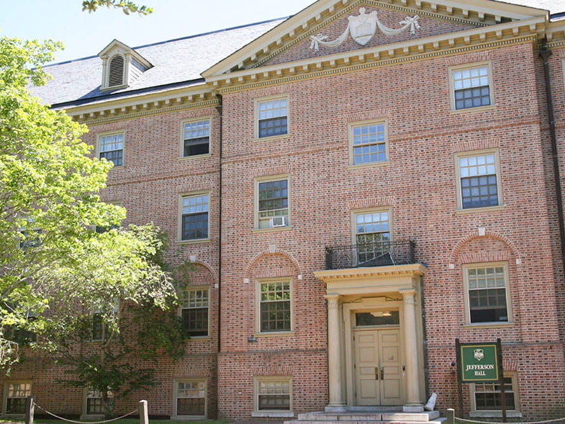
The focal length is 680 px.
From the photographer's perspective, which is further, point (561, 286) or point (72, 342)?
point (72, 342)

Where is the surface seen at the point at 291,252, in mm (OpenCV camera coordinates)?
(288, 1293, 21905)

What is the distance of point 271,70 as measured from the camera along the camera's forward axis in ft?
76.4

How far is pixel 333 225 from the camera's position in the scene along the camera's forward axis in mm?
21536

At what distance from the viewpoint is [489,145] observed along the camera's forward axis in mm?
20347

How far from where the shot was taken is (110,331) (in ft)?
76.5

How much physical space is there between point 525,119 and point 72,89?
1900 centimetres

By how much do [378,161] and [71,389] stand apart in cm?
1340

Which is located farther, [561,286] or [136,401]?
[136,401]

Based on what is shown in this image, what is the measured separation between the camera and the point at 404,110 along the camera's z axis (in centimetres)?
2155

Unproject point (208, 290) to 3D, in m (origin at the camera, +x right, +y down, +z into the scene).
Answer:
(-2.56, 2.69, 23.39)

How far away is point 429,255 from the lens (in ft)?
66.4

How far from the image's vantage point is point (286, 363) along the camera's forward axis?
21.1m

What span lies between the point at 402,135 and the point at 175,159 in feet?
28.0

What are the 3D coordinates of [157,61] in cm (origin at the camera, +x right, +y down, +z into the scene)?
(-541, -648, 2934)

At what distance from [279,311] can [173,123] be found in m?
8.38

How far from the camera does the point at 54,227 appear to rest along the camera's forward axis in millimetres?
16884

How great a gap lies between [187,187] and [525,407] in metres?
13.3

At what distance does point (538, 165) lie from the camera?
774 inches

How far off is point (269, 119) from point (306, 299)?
21.3 ft
